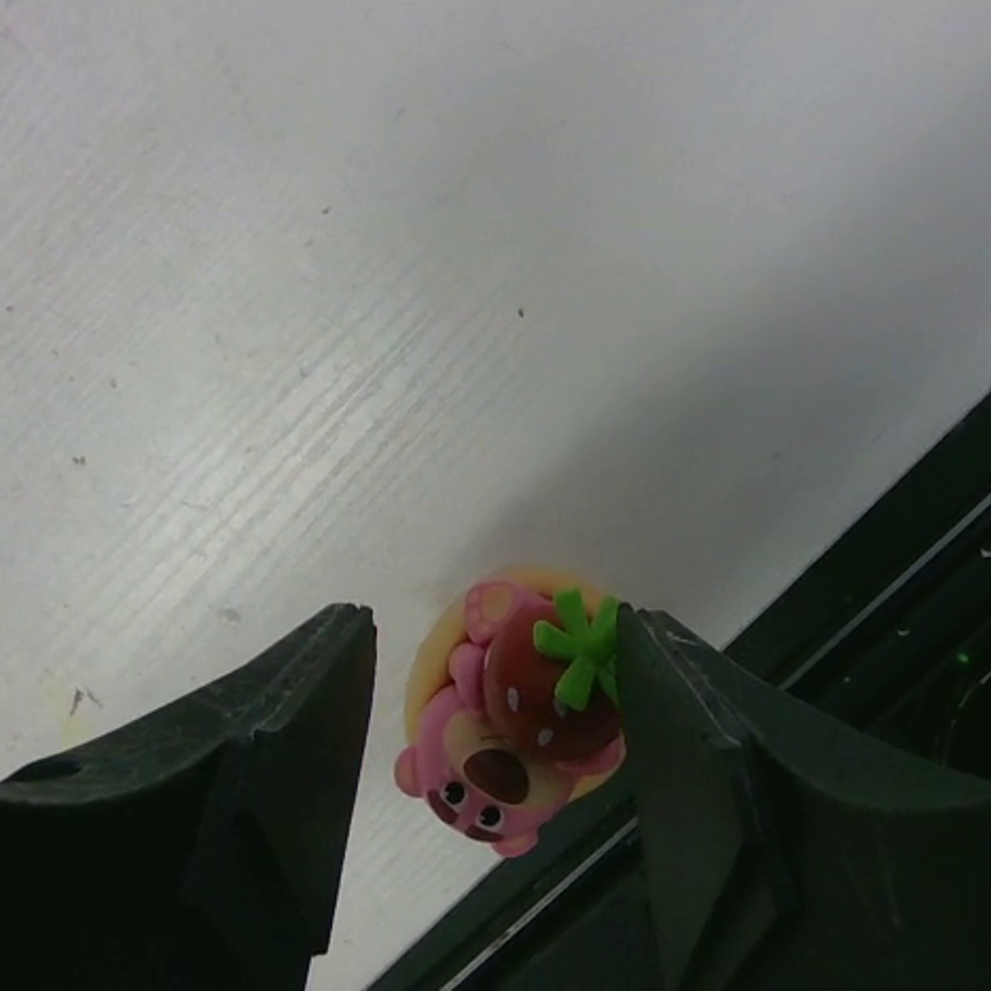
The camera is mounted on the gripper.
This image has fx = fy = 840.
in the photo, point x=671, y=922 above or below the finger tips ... Below.
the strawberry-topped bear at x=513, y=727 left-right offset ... 6 millimeters to the right.
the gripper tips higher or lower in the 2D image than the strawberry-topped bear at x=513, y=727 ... Higher.
